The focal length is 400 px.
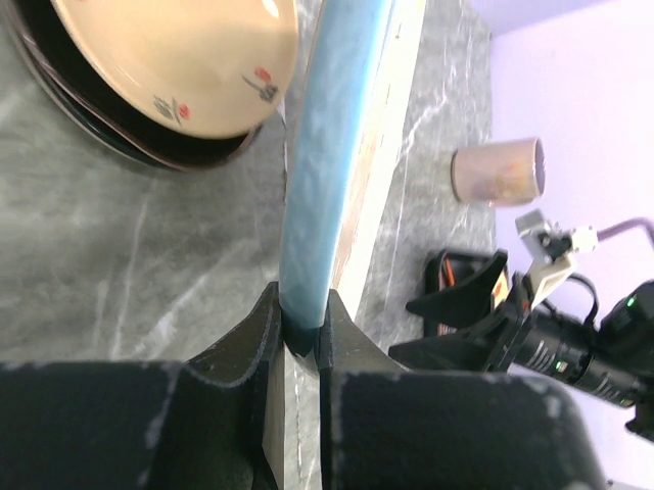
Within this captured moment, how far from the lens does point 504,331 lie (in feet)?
1.002

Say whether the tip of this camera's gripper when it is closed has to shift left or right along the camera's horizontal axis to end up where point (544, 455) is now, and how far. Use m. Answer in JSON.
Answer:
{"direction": "right", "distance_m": 0.023}

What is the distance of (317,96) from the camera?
83 millimetres

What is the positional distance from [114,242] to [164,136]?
64 mm

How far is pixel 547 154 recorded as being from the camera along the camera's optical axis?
770 millimetres

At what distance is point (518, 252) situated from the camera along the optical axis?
807mm

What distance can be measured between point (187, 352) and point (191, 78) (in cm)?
16.7

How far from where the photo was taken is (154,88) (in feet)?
0.672

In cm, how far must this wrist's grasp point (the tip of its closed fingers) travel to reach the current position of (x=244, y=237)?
15.1

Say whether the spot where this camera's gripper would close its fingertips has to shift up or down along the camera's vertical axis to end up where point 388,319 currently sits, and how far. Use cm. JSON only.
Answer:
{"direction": "down", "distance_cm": 6.3}

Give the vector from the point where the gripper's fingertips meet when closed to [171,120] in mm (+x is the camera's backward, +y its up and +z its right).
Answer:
(-58, 84, -75)

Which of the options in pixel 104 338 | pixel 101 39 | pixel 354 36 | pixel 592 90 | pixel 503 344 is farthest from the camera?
pixel 592 90

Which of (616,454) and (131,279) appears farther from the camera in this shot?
(616,454)

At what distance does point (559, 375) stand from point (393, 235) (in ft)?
0.698

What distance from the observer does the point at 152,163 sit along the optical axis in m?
0.211

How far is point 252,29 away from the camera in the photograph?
261mm

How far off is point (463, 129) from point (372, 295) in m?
0.378

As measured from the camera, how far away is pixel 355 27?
3.03 inches

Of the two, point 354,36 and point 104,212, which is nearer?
point 354,36

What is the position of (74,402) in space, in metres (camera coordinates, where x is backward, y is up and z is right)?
(-0.032, -0.013, -0.020)

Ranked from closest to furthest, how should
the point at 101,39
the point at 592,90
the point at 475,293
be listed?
the point at 101,39 < the point at 475,293 < the point at 592,90

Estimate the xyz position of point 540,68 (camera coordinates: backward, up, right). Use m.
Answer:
(-0.769, 0.347, 0.417)

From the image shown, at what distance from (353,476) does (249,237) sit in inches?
10.68

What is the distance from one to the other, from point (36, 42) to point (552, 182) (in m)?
0.822

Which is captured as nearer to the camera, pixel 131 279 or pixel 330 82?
pixel 330 82

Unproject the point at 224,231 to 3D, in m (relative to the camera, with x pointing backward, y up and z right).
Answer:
(-0.275, 0.011, -0.069)

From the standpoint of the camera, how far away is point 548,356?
13.35 inches
